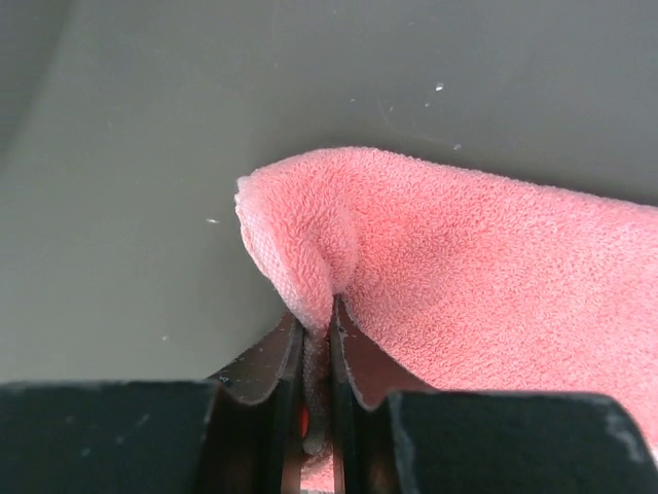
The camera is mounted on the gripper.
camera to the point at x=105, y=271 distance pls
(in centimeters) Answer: Its depth is about 15.2 centimeters.
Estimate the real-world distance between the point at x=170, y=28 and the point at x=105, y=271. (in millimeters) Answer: 90 millimeters
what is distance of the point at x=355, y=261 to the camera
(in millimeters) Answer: 134 millimeters, roughly.
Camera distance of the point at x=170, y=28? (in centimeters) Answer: About 13.2 centimeters from the camera.
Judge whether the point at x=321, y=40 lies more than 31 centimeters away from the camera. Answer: no
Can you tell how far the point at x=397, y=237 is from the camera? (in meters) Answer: Somewhere near 0.134 meters.
